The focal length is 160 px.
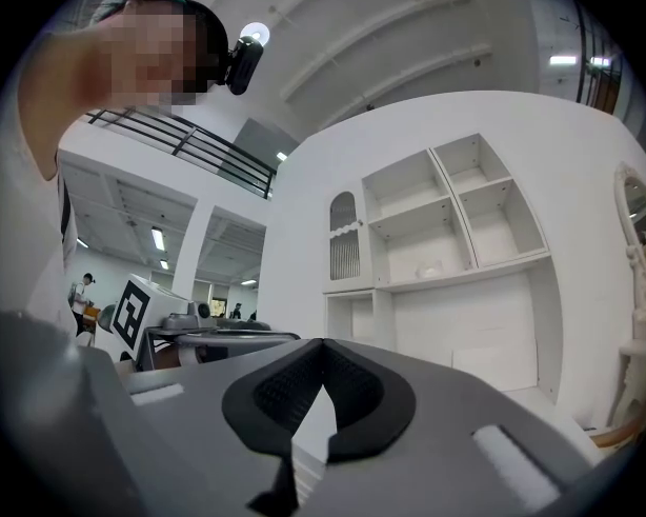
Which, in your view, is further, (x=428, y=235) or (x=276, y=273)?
(x=276, y=273)

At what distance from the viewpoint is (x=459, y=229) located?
1.776 feet

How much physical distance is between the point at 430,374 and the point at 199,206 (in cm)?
220.5

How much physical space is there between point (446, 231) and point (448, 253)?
0.399ft

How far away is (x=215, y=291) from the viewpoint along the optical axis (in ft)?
19.34

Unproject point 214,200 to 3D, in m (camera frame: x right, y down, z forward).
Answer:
(-1.352, -0.712, 1.693)

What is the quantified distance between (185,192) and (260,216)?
1.02 m

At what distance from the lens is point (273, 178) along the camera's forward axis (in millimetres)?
2692

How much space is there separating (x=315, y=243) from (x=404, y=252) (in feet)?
2.52

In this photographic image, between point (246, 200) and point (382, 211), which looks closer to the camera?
point (382, 211)

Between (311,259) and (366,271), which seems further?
(311,259)

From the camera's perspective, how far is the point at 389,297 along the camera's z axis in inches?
30.98

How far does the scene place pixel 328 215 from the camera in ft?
3.15

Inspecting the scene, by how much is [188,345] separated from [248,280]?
6.02 metres

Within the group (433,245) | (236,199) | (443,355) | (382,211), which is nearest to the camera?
(443,355)

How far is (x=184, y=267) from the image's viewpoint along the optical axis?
1.33 metres

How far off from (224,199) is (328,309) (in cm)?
192.2

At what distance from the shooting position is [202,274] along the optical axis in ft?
16.59

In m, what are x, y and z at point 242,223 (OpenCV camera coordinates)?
(-1.150, -0.492, 2.113)

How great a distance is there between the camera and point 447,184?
0.54 meters

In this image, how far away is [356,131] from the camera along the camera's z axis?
1448 millimetres

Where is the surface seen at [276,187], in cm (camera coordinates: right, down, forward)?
(-77.0, -115.4, 243.1)

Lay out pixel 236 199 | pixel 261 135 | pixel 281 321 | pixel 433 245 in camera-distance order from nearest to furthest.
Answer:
pixel 433 245
pixel 281 321
pixel 236 199
pixel 261 135
